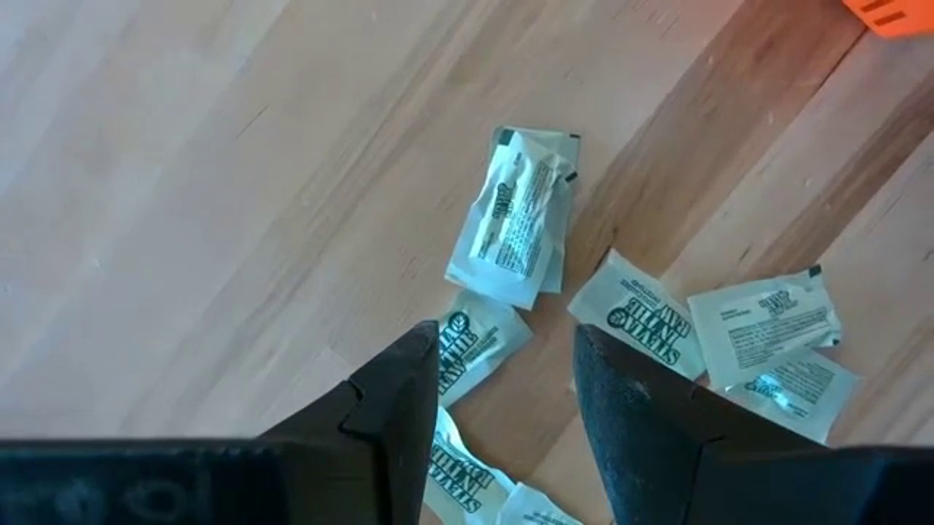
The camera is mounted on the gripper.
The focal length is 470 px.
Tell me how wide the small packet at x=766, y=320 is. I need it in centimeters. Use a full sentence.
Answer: To fit around the small packet at x=766, y=320, the fingers should spread 3.2 centimeters.
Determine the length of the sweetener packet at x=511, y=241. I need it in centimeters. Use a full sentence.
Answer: A ruler laid along the sweetener packet at x=511, y=241 would read about 6.0 centimeters.
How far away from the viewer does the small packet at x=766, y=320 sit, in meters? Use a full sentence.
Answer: Looking through the camera, the small packet at x=766, y=320 is about 0.177 meters away.
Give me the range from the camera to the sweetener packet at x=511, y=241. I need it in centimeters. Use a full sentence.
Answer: The estimated depth of the sweetener packet at x=511, y=241 from the camera is 17.6 centimeters.
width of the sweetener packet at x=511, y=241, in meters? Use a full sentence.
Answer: The real-world width of the sweetener packet at x=511, y=241 is close to 0.037 meters.
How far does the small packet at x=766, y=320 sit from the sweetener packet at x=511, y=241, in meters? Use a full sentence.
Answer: As the crow flies, the sweetener packet at x=511, y=241 to the small packet at x=766, y=320 is 0.101 meters.
